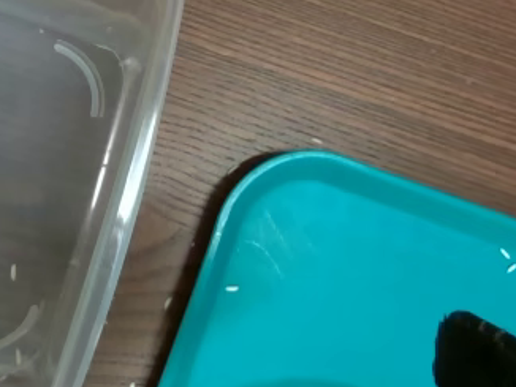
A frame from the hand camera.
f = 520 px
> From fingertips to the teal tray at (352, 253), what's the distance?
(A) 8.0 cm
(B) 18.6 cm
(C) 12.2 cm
B
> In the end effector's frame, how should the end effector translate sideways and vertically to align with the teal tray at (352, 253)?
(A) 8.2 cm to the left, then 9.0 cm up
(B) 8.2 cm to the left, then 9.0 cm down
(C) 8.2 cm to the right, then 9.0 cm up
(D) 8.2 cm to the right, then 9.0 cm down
D
